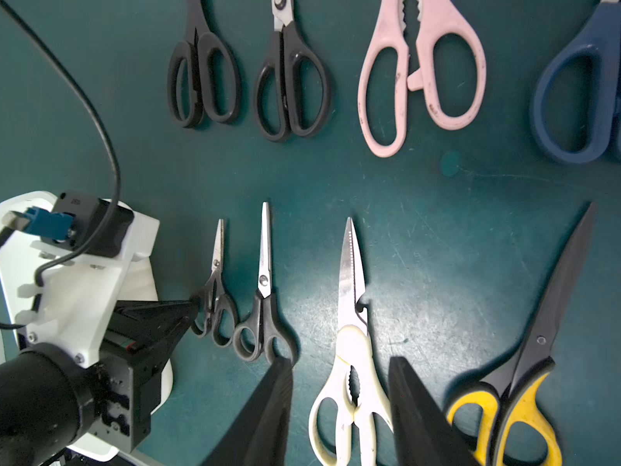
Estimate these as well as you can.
Would the small black scissors @ (x=215, y=311) be more than 40cm from the camera in this shot?
a) No
b) Yes
-> a) No
Please give distance of the small black scissors @ (x=215, y=311) from the surface at (x=73, y=383).
a) 10.9cm
b) 20.4cm
c) 3.1cm
d) 5.8cm
-> a) 10.9cm
Measure how far the surface at (x=599, y=292) and the surface at (x=609, y=56) are from each other.
a) 5.3cm
b) 11.5cm
-> b) 11.5cm
Where along the depth axis is the surface at (x=73, y=383), counting from the camera?
a) 7.9cm
b) 16.3cm
c) 3.8cm
-> b) 16.3cm
distance from camera to the surface at (x=198, y=171)?
a) 53.6cm
b) 25.4cm
-> b) 25.4cm
I'd like the distance from the camera to the surface at (x=361, y=279).
a) 13.2cm
b) 19.4cm
-> b) 19.4cm
Which is at less depth: the surface at (x=183, y=355) or the surface at (x=233, y=105)?
a) the surface at (x=233, y=105)
b) the surface at (x=183, y=355)
-> a) the surface at (x=233, y=105)
Kindly provide the distance between the surface at (x=233, y=105) and the surface at (x=183, y=355).
a) 59.8cm
b) 38.5cm
c) 15.9cm
d) 24.7cm
-> d) 24.7cm
